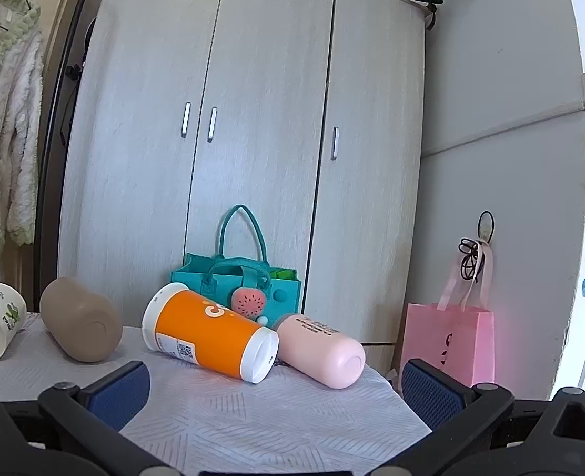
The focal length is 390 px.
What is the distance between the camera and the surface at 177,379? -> About 0.364 meters.
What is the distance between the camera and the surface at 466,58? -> About 1.032 meters.
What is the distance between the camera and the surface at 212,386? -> About 0.363 meters.
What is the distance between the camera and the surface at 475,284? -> About 0.877 meters.
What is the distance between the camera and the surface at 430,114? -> About 1.241 meters.
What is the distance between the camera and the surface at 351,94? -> About 1.136 meters.
